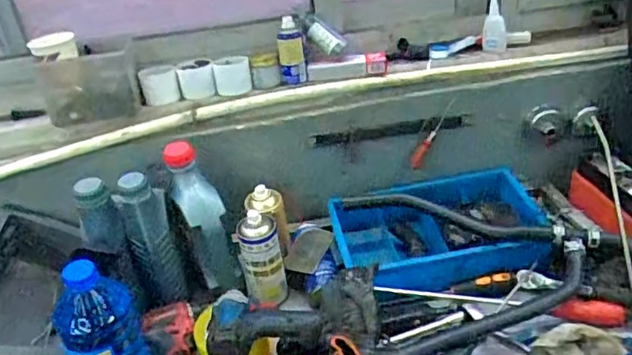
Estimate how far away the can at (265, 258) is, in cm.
91.0
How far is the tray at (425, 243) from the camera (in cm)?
97.2
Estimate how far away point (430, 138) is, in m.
1.031
